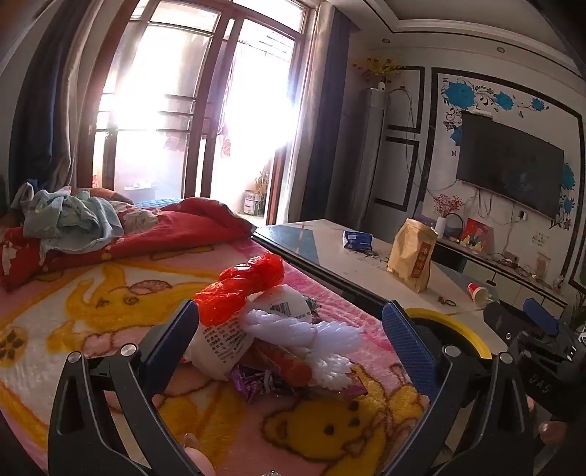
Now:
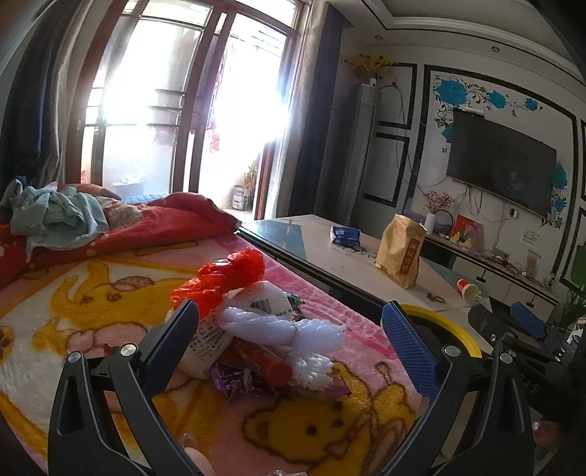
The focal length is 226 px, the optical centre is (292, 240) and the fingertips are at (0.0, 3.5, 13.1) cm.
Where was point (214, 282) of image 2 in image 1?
[237, 286]
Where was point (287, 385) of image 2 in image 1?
[306, 386]
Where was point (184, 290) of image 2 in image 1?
[207, 293]
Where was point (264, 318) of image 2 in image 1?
[286, 320]
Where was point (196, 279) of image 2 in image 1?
[218, 283]
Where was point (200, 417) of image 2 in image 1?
[221, 418]
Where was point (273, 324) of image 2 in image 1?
[295, 326]
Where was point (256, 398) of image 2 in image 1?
[276, 398]
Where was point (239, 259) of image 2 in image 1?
[260, 264]
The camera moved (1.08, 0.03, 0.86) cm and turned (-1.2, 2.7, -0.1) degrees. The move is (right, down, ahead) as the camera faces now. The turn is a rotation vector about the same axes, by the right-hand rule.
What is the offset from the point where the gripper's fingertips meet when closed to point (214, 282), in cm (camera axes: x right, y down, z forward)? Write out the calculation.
Same point in image 1: (237, 286)
Lens distortion: too large to triangulate
Depth ≈ 21.3 cm
Right of the camera ≈ -7.7 cm
Down from the camera ≈ 4.2 cm
Offset = (right, down, depth) − fingertips = (-7.7, 4.2, 21.3) − (0.0, 3.5, 13.1) = (-7.7, 0.7, 8.2) cm
Between the fingers? no
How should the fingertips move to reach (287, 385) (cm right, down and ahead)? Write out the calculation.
Same point in image 1: (306, 386)
Lens distortion: too large to triangulate
Depth ≈ 19.9 cm
Right of the camera ≈ -0.5 cm
Down from the camera ≈ 15.1 cm
Offset = (right, down, depth) − fingertips = (-0.5, 15.1, 19.9) − (0.0, 3.5, 13.1) = (-0.5, 11.6, 6.8) cm
Between the fingers? no
